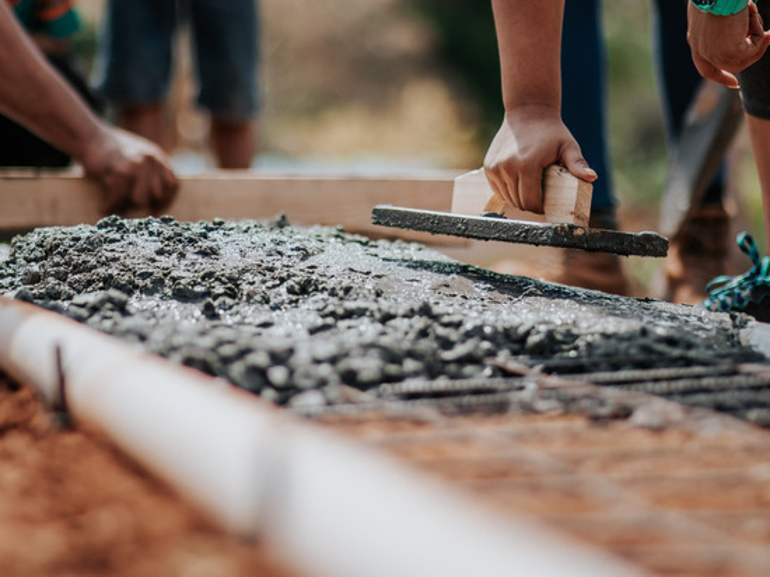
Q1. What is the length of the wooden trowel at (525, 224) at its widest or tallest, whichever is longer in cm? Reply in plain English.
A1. Somewhere around 28.0cm.

